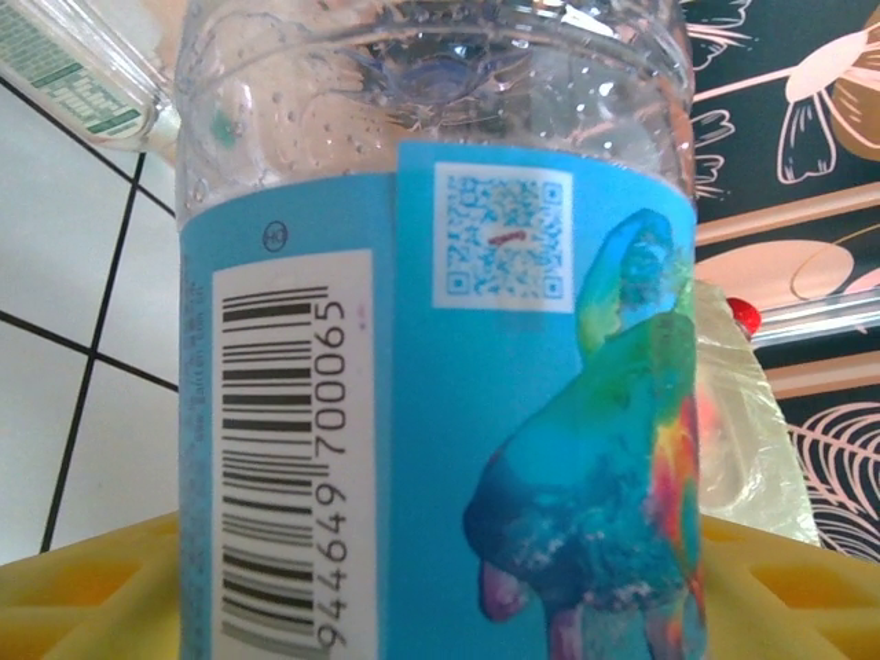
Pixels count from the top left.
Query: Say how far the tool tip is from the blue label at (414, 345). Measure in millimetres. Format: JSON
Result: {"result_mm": 53}
